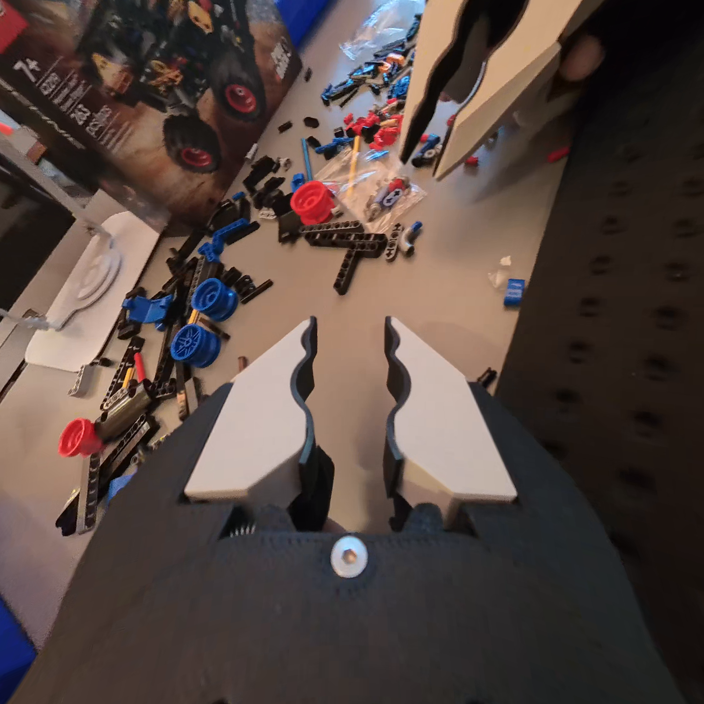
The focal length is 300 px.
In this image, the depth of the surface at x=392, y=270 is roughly 0.198 m.
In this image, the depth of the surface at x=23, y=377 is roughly 0.350 m.
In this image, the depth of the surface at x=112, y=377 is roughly 0.280 m.
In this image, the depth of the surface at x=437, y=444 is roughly 0.073 m.
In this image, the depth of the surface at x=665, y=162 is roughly 0.135 m.
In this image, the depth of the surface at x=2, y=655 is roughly 0.182 m.
